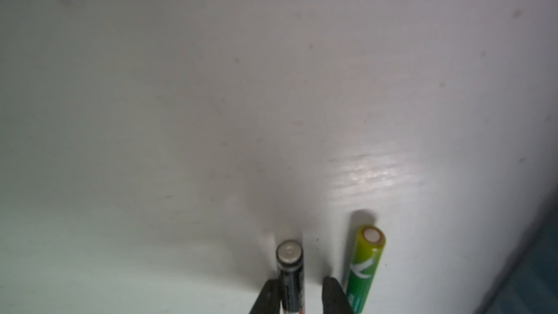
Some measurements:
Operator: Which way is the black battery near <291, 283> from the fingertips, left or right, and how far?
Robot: Left by 0.5 cm.
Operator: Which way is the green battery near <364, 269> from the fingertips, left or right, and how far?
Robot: Right by 2.2 cm.
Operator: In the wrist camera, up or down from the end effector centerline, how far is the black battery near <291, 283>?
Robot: Up by 1.6 cm.
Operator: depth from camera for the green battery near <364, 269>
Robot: 7.7 cm.
